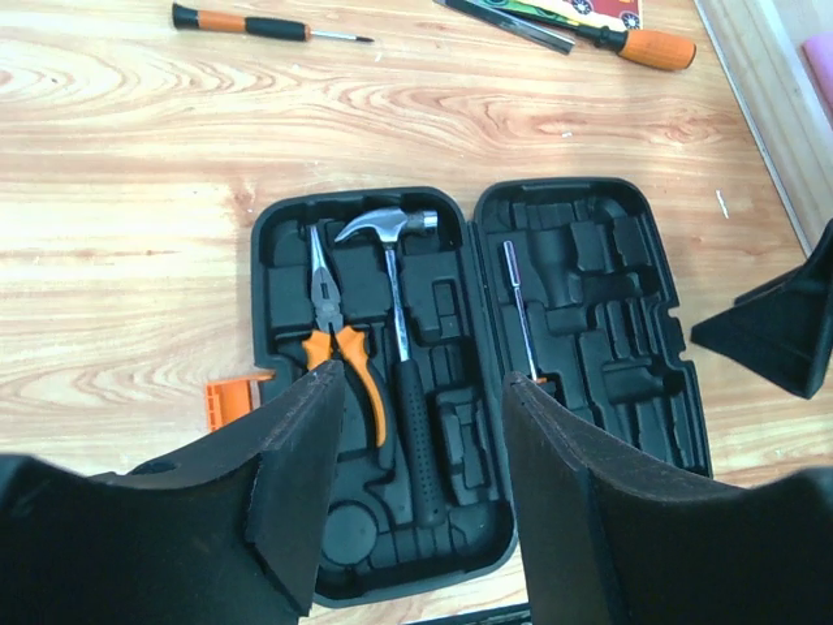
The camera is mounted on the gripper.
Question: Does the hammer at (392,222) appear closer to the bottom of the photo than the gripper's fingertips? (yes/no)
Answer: No.

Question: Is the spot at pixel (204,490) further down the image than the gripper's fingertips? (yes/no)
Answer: Yes.

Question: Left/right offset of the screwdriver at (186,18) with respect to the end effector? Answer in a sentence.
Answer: The lateral move that lines the hand up with the screwdriver at (186,18) is 17.4 cm left.

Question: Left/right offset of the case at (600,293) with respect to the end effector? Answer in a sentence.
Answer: The lateral move that lines the hand up with the case at (600,293) is 13.0 cm right.

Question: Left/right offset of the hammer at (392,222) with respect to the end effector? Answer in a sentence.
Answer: The lateral move that lines the hand up with the hammer at (392,222) is 2.5 cm left.

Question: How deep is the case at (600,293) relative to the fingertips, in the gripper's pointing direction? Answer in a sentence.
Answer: Measured along the approach axis, the fingertips are short of the case at (600,293) by 18.2 cm.

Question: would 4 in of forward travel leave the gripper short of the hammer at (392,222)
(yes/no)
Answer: Yes

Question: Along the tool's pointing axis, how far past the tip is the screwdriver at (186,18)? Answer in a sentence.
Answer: Ignoring sideways offset, the screwdriver at (186,18) is ahead of the fingertips along the approach axis by 30.4 cm.

